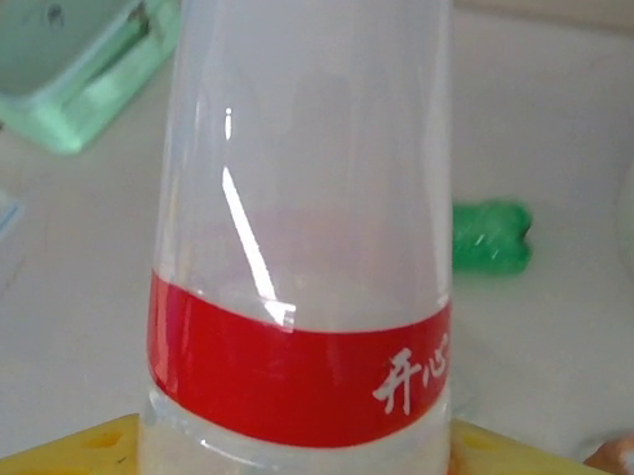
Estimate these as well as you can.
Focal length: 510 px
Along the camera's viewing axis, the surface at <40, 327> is 49.5 centimeters out.
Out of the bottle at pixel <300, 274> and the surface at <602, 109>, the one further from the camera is the surface at <602, 109>.
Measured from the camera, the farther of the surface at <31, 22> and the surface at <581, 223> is the surface at <31, 22>.
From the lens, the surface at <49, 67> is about 55.4 centimeters away.
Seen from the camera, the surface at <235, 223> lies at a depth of 5.2 centimeters.
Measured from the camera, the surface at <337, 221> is 5.1 centimeters away.
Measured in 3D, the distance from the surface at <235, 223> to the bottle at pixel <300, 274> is 0.8 centimeters.
